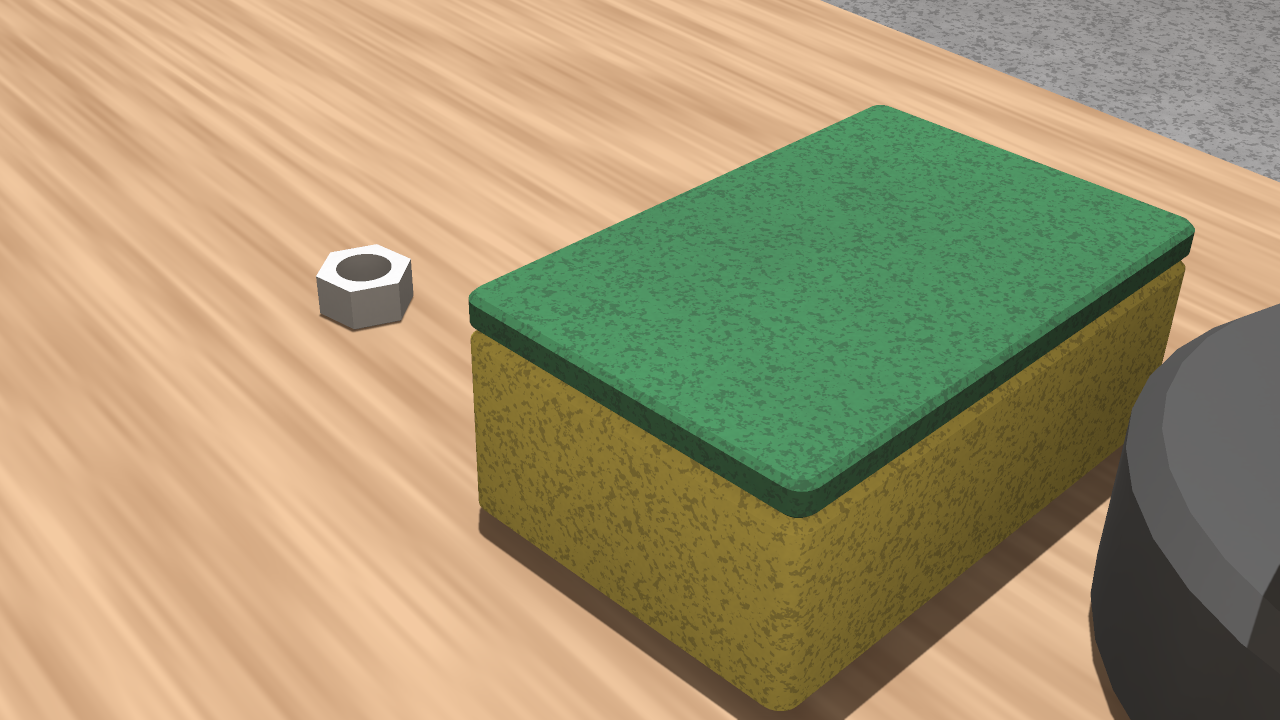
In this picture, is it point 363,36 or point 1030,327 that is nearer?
point 1030,327

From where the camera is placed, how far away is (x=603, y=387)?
0.206 m

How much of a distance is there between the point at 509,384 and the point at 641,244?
31 mm

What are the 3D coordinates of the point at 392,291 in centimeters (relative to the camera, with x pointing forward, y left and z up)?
(28.8, 4.7, 1.3)

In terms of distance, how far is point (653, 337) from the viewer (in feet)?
0.699

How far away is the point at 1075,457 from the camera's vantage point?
0.246m

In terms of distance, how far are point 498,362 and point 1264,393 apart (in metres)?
0.109

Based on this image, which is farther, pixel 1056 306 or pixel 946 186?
pixel 946 186

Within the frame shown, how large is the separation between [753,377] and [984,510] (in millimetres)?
47

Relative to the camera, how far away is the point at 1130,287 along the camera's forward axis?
23.3cm

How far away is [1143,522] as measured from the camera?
198mm

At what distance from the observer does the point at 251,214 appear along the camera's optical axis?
327mm

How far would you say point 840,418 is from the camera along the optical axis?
0.648 feet

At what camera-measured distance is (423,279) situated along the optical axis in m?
0.305

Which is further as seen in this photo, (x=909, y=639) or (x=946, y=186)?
(x=946, y=186)

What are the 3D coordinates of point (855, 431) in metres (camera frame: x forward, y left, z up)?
(0.195, -0.028, -0.009)
